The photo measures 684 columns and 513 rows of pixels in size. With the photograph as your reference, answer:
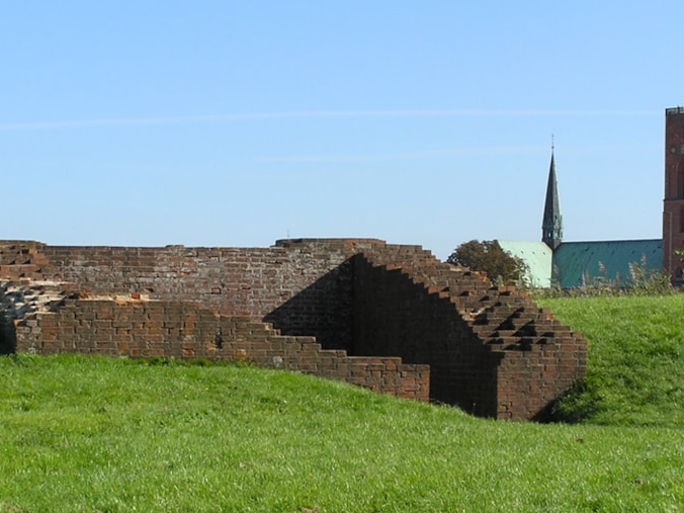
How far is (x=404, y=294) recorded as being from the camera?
19125 mm

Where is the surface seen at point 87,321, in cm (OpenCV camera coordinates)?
(-319, 81, 1603)

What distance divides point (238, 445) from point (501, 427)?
11.4 feet

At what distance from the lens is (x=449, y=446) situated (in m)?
11.7

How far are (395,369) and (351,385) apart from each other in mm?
607

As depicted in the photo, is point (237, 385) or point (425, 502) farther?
point (237, 385)

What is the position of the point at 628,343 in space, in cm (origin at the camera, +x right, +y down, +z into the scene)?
(415, 126, 1830)

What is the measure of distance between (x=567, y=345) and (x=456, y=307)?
1.67 meters

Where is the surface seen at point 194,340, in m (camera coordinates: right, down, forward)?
(-1.88, 1.07, 16.27)

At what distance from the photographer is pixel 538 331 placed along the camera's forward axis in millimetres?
17257

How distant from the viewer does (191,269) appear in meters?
20.2

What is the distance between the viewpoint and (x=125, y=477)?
32.0 feet

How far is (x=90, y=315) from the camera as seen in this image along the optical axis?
1604 cm

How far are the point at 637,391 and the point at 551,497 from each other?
324 inches

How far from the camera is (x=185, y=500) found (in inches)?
351

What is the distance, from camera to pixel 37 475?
983cm

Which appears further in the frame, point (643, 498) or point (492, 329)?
point (492, 329)

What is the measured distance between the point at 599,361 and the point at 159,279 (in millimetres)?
7005

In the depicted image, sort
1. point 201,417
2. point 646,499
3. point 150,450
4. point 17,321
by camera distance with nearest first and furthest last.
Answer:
point 646,499 → point 150,450 → point 201,417 → point 17,321

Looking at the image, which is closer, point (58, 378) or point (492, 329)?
point (58, 378)

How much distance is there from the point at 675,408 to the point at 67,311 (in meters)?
7.68

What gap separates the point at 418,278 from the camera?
19.0 m

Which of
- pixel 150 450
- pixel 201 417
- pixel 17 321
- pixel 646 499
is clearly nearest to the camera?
pixel 646 499
